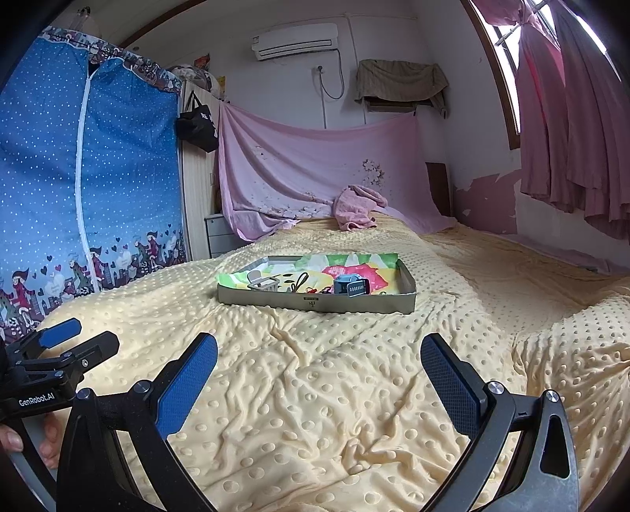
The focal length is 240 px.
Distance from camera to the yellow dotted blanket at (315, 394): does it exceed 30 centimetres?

No

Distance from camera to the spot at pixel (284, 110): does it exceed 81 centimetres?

Yes

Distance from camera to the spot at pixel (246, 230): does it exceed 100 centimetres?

Yes

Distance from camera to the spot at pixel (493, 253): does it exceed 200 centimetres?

No

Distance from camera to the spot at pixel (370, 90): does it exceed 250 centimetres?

No

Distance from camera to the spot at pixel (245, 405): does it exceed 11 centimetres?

Yes

